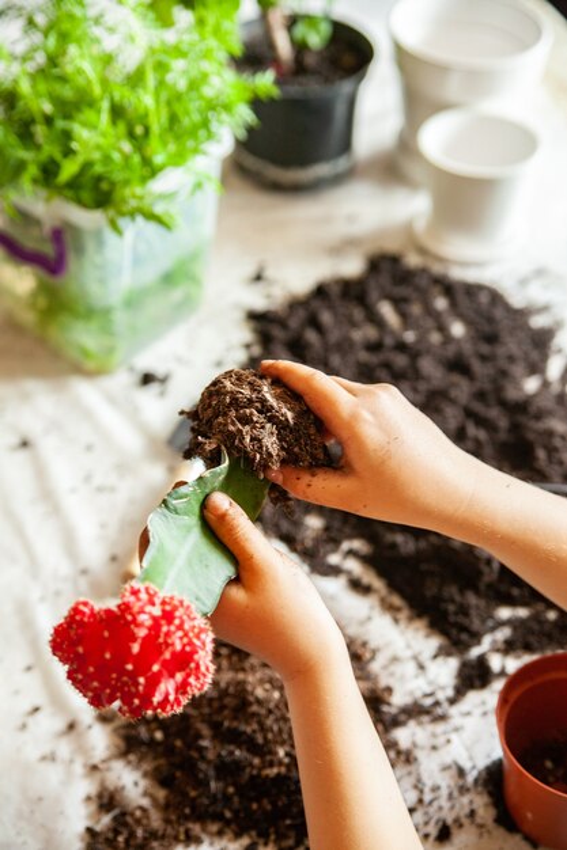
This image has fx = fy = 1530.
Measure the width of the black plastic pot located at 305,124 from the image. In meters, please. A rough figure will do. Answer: 0.14 meters
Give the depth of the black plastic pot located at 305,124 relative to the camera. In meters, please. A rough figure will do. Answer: 1.18 meters
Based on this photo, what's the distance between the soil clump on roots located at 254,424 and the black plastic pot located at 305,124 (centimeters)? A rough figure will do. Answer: 46 centimeters
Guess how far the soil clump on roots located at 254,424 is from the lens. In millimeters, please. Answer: 785 millimeters
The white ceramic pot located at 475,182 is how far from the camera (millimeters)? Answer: 1123 millimeters
